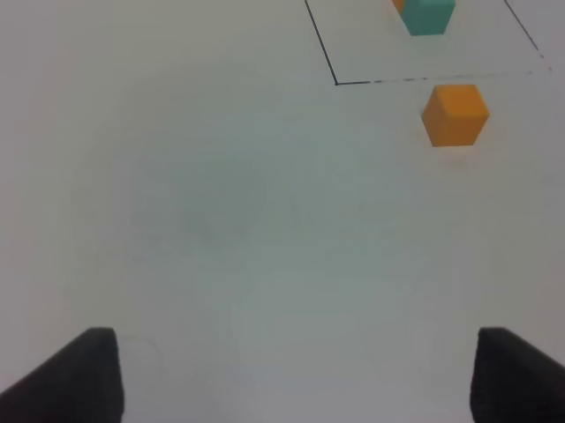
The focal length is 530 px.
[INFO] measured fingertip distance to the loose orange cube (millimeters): 388
